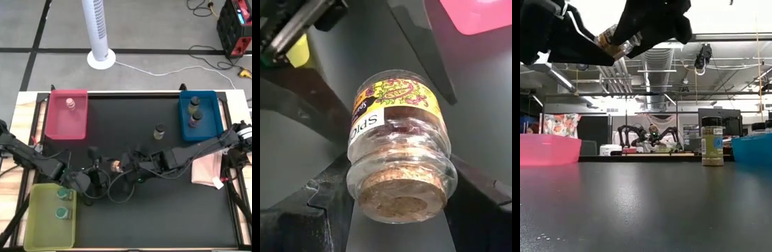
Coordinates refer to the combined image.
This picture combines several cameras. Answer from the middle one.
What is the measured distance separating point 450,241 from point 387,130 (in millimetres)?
220

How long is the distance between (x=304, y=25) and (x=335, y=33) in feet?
0.82

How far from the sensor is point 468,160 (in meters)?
0.28

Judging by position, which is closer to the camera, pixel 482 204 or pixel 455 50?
pixel 482 204

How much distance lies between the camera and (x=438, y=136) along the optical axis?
0.08 m

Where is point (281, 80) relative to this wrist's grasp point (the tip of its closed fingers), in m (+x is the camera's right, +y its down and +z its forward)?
(-0.060, -0.042, 0.005)

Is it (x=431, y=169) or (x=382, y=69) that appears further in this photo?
(x=382, y=69)

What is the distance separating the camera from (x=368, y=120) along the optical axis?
0.284 feet

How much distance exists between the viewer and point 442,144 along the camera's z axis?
83 millimetres

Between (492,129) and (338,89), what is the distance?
212mm

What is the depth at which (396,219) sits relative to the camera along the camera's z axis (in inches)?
3.43

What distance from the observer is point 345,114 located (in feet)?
0.45

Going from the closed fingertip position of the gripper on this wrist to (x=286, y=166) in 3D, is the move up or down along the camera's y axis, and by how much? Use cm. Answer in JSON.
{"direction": "down", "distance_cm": 3.0}

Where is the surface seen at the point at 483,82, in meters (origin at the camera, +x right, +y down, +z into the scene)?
(0.138, -0.061, 0.328)

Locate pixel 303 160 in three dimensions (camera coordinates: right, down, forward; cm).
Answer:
(-10.0, 4.1, 27.3)

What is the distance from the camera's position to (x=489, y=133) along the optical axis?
29.9 cm

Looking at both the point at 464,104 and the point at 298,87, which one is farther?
the point at 464,104

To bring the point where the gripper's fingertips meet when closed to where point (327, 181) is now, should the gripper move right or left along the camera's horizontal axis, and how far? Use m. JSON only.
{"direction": "left", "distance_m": 0.026}

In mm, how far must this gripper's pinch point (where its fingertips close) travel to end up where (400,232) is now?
172

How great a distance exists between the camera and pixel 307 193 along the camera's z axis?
6.6 centimetres

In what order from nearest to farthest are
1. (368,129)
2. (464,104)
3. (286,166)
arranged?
(368,129)
(286,166)
(464,104)

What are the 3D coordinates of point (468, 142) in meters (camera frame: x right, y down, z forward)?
(0.105, 0.021, 0.293)

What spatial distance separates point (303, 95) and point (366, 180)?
0.07m

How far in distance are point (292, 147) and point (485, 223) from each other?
0.26 m

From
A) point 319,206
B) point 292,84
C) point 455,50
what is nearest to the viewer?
point 319,206

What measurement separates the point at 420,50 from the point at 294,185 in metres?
0.22

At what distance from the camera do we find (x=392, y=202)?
7.8 cm
